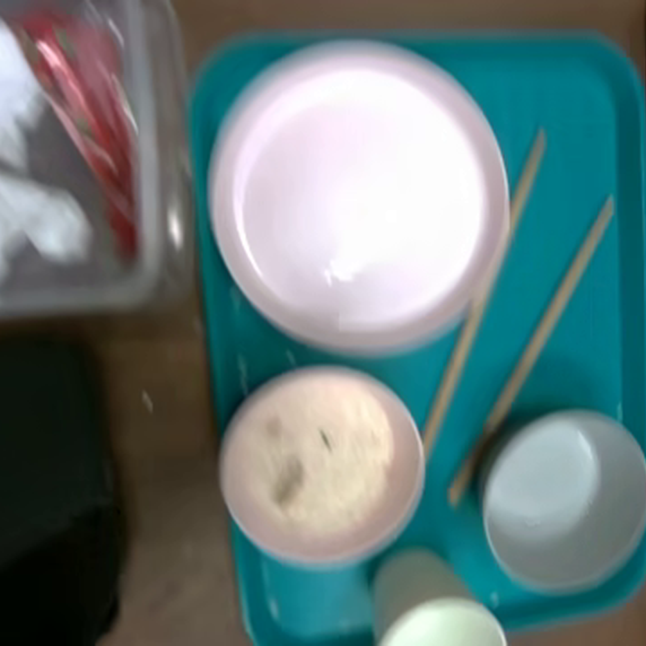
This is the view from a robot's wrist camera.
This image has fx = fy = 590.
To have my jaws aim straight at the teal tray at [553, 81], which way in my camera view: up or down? up
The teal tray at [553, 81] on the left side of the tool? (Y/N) N.
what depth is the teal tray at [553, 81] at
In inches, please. 15.6
